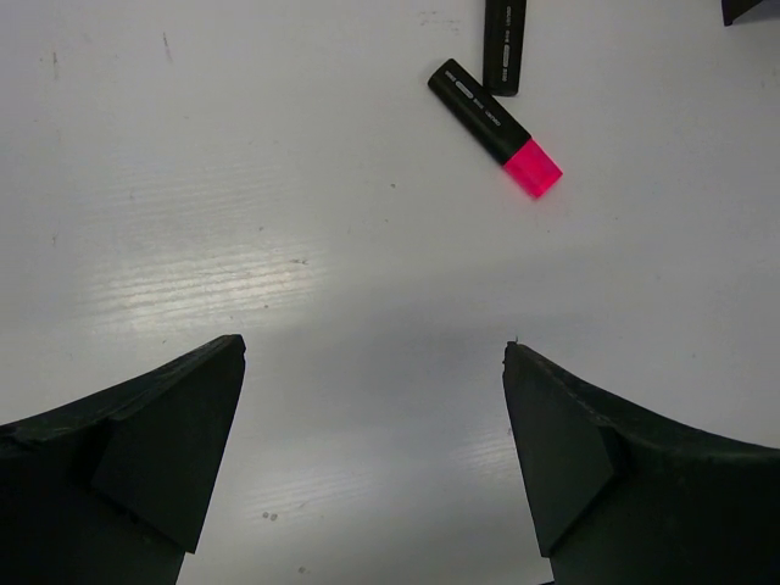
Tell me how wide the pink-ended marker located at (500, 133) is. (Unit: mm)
25mm
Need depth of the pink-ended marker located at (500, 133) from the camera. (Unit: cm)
30.1cm
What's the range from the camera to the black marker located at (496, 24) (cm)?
30.3cm
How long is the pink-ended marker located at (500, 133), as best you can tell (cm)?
10.3cm
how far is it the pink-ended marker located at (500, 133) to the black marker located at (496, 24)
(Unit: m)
0.070m
